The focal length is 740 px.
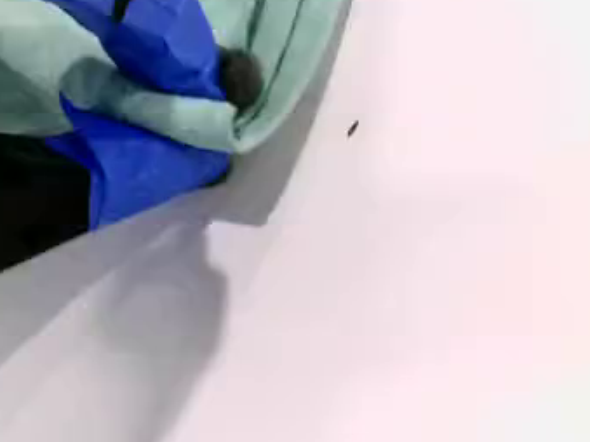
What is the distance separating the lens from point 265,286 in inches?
5.51

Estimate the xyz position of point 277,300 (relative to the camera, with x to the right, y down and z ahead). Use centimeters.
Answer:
(-0.3, 1.6, 13.8)

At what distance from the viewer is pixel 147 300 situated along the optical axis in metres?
0.146

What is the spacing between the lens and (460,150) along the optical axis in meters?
0.139

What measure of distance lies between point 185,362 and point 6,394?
36 millimetres

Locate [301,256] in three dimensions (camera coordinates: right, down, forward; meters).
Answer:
(0.001, 0.007, 0.140)

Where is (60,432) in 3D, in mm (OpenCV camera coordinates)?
(-42, 41, 141)

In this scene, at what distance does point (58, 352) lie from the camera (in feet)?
0.481

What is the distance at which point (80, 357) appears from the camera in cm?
14.5

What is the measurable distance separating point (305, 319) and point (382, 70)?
58mm

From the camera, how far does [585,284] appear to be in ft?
0.410

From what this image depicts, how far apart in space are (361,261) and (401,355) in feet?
0.063

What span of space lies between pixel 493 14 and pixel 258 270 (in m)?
0.074

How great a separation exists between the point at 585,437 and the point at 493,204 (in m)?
0.042

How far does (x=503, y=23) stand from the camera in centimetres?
14.7

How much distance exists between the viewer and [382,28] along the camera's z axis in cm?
15.5

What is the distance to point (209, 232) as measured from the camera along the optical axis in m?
0.147

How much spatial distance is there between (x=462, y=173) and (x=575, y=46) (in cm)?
3.5
